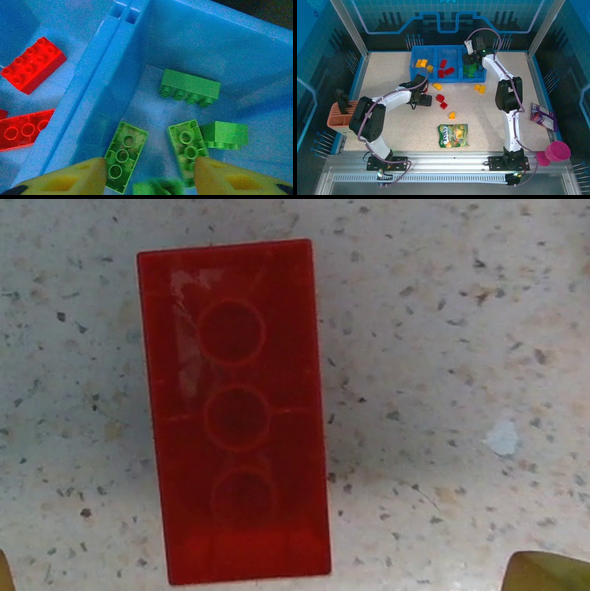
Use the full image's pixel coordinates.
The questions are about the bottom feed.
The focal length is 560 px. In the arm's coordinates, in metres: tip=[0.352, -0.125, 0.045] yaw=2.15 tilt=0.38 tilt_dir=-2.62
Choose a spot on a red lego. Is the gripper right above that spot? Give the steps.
Red lego: at (235, 414)
Where the gripper would land: (252, 548)
Error right in the picture ≈ -0.003 m
Error up in the picture ≈ 0.027 m
Picture right, in the arm's axes = (cos(yaw), sin(yaw)) = (cos(2.15), sin(2.15)) = (-0.547, 0.837)
Picture up, in the arm's axes = (-sin(yaw), cos(yaw)) = (-0.837, -0.547)
Move = error right × picture right + error up × picture up = -0.003 × (-0.547, 0.837) + 0.027 × (-0.837, -0.547) = (-0.021, -0.017) m
Goal = tip + move = (0.352, -0.125) + (-0.021, -0.017) = (0.331, -0.142) m
Distance to move = √((-0.021)² + (-0.017)²) = 0.027 m
Lined up (within 0.02 m)? 0.027 ≥ 0.02, so no
